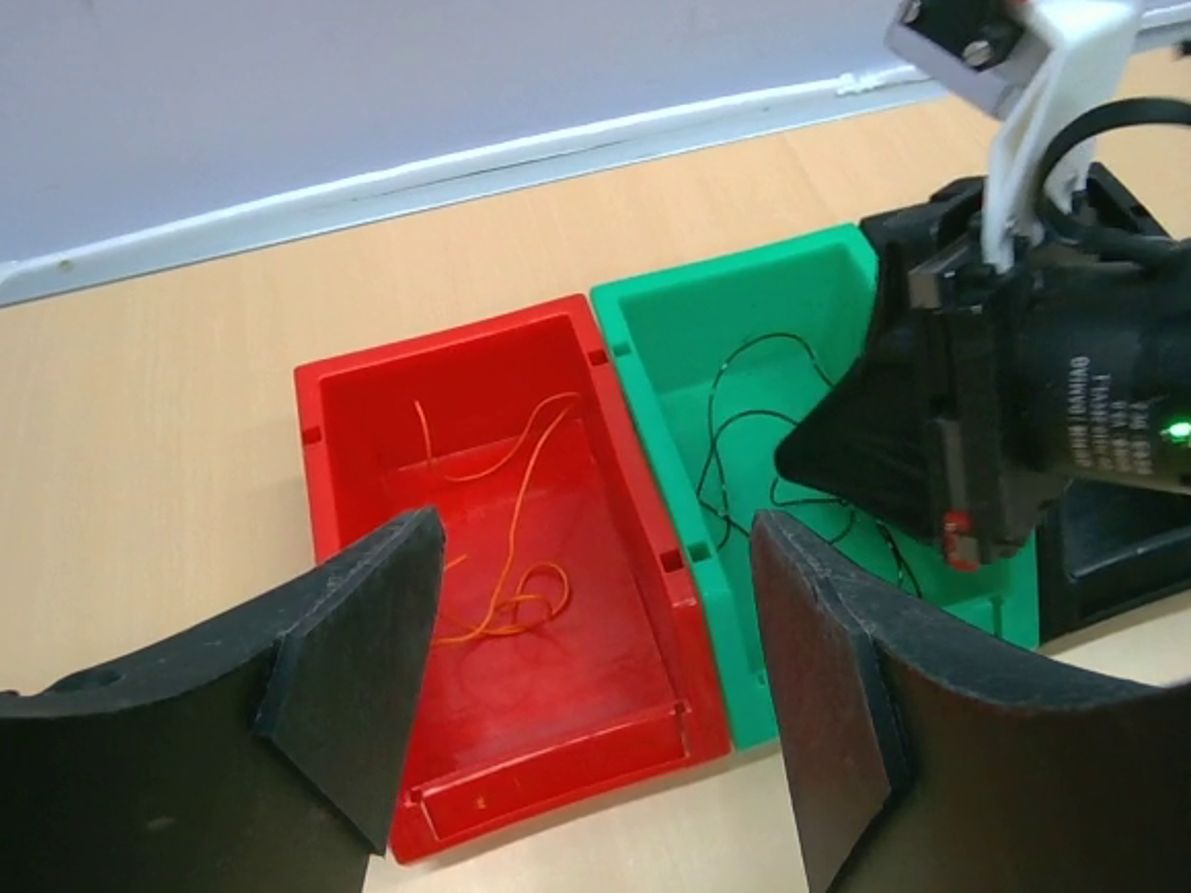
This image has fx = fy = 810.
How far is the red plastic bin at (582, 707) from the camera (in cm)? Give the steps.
Physical span ≈ 17.7 cm
Edges: (444, 333), (566, 804)
Span in the image = √((566 - 444)² + (804 - 333)²) = 487 px
Distance from the camera = focal length · physical span / span in the image = 810 · 17.7 / 487 = 29.4 cm
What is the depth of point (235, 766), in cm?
7.4
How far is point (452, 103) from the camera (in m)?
0.47
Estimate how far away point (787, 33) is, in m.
0.49
